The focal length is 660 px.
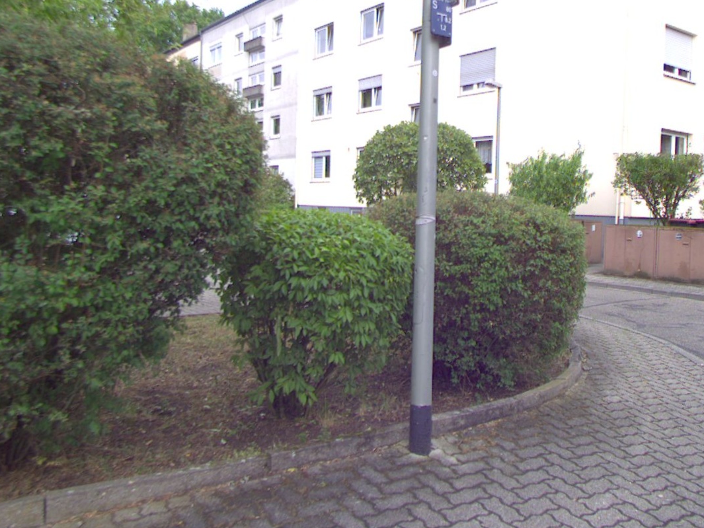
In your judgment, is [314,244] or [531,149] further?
[531,149]

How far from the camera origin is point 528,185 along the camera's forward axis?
1631 centimetres

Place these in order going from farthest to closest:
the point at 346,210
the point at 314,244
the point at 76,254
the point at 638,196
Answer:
the point at 638,196, the point at 346,210, the point at 314,244, the point at 76,254

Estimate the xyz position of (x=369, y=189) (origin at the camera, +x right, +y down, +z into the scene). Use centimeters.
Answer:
(24, -97, 883)

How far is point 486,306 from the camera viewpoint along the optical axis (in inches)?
179

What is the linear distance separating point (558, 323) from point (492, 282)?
11.1ft

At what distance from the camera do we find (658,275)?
13.2 meters

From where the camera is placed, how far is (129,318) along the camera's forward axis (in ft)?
24.9

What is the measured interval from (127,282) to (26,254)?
0.42 meters

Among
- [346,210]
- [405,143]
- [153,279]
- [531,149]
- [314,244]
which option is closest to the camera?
[153,279]

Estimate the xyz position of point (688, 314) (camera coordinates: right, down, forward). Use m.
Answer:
(4.90, 0.70, 9.27)

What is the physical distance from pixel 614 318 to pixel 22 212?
8.01 m

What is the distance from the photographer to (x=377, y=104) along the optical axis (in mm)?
28614

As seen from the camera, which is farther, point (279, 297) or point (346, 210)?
point (346, 210)

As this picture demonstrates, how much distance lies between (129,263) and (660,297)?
10361mm

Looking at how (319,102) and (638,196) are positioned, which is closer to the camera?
(638,196)

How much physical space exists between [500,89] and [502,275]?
13.2m

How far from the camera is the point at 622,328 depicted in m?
7.70

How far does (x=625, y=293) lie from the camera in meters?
11.3

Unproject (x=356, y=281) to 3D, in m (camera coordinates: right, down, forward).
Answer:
(0.03, 0.10, 3.76)

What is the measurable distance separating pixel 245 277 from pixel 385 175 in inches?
190

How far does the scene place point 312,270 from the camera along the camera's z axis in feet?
12.1

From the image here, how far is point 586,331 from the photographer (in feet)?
23.6
